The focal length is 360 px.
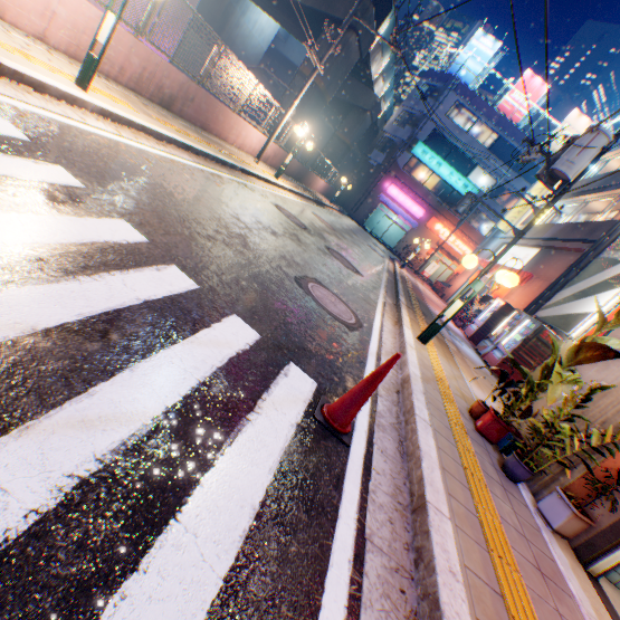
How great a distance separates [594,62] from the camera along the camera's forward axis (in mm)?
70346

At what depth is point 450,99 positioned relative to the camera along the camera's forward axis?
34.7 meters

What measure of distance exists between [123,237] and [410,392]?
367 cm

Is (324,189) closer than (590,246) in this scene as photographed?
No

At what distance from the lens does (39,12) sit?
592 cm

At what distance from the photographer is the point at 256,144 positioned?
594 inches

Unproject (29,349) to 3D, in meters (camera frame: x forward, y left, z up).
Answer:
(1.78, 1.40, -0.20)

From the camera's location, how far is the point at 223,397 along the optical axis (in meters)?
2.44

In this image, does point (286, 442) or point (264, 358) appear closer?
point (286, 442)

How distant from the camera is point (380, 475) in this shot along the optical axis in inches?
115

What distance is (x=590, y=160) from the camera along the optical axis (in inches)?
458

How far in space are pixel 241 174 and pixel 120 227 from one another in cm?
844

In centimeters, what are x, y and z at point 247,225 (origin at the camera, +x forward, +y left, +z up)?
(667, 116, 157)

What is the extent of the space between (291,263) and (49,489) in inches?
215

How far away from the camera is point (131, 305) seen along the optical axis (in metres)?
2.57

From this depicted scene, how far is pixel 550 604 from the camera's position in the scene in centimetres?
263

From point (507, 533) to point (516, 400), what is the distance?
2447 mm

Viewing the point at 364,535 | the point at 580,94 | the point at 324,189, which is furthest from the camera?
the point at 580,94

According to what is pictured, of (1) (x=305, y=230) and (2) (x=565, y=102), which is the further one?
(2) (x=565, y=102)

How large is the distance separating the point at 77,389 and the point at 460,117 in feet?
137

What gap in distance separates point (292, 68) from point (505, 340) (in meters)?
33.0

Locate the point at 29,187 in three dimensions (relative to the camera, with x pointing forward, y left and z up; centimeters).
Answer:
(293, 228, 100)

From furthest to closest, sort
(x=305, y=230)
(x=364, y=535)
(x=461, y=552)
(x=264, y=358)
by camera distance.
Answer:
(x=305, y=230) → (x=264, y=358) → (x=461, y=552) → (x=364, y=535)
